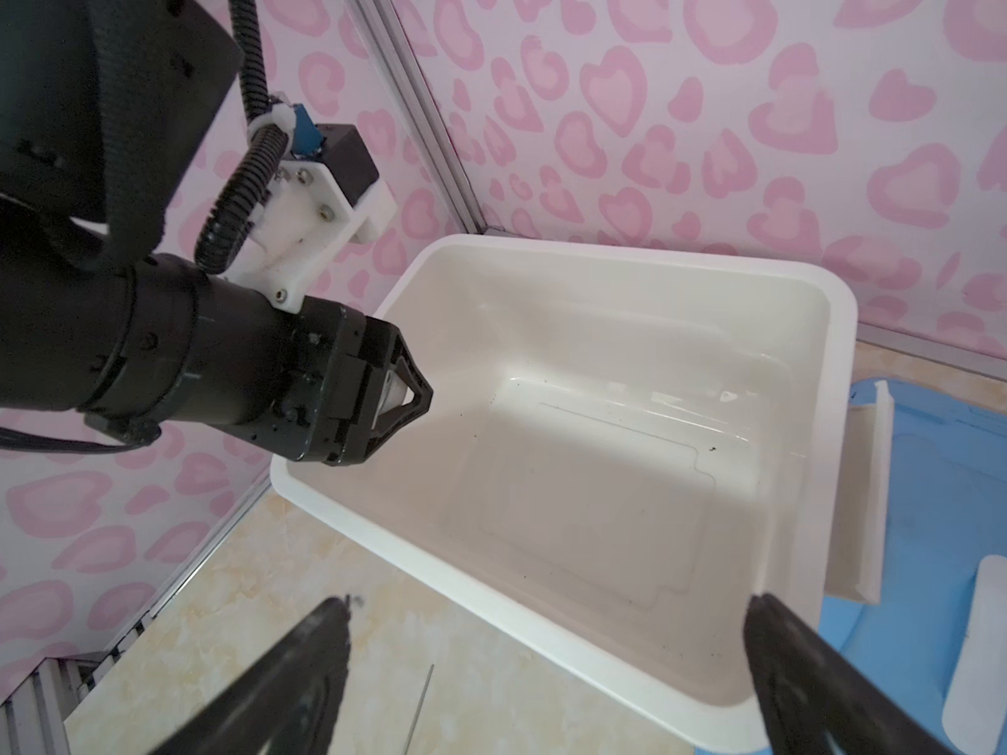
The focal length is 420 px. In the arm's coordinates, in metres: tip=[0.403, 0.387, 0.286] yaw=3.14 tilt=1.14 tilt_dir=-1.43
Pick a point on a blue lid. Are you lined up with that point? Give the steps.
Blue lid: pixel (991, 489)
Spot straight below the gripper: (614, 666)
Offset right in the picture ≈ 0.255 m
Offset up in the picture ≈ 0.102 m
Picture right, in the arm's axes = (cos(yaw), sin(yaw)) = (cos(3.14), sin(3.14)) = (-1.000, 0.002)
Picture up, in the arm's axes = (-sin(yaw), cos(yaw)) = (-0.002, -1.000)
Move = offset right × picture right + offset up × picture up = 0.255 × (-1.000, 0.002) + 0.102 × (-0.002, -1.000) = (-0.255, -0.101) m
Target = tip + move = (0.403, 0.387) + (-0.255, -0.101) = (0.148, 0.286) m
Distance to move = √((-0.255)² + (-0.101)²) = 0.274 m
Lined up (within 0.02 m)? 0.274 ≥ 0.02, so no
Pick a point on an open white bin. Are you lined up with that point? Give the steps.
Open white bin: pixel (840, 313)
Spot straight below the gripper: (614, 666)
Offset right in the picture ≈ 0.139 m
Offset up in the picture ≈ 0.145 m
Picture right, in the arm's axes = (cos(yaw), sin(yaw)) = (cos(3.14), sin(3.14)) = (-1.000, 0.002)
Picture up, in the arm's axes = (-sin(yaw), cos(yaw)) = (-0.002, -1.000)
Move = offset right × picture right + offset up × picture up = 0.139 × (-1.000, 0.002) + 0.145 × (-0.002, -1.000) = (-0.139, -0.145) m
Target = tip + move = (0.403, 0.387) + (-0.139, -0.145) = (0.264, 0.242) m
Distance to move = √((-0.139)² + (-0.145)²) = 0.201 m
Lined up (within 0.02 m)? 0.201 ≥ 0.02, so no
